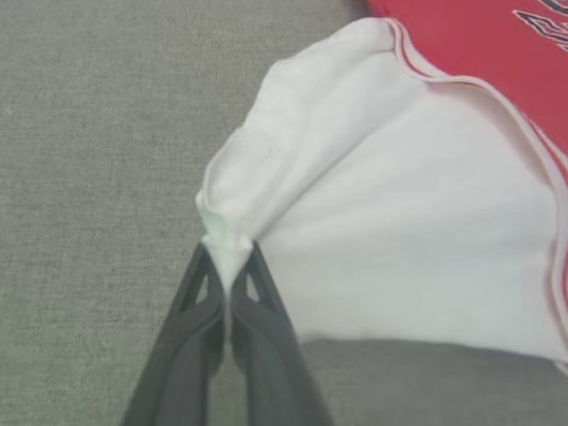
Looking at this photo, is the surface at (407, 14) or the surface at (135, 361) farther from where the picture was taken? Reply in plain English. Of the surface at (407, 14) and the surface at (135, 361), the one with the larger depth is the surface at (407, 14).
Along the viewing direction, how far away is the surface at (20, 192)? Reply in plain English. The estimated depth of the surface at (20, 192) from the camera is 6.9 inches.
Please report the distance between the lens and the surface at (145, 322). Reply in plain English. Along the camera's viewing axis, the surface at (145, 322) is 6.1 inches out.
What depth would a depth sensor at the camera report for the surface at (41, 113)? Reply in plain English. The distance from the camera to the surface at (41, 113) is 7.8 inches.
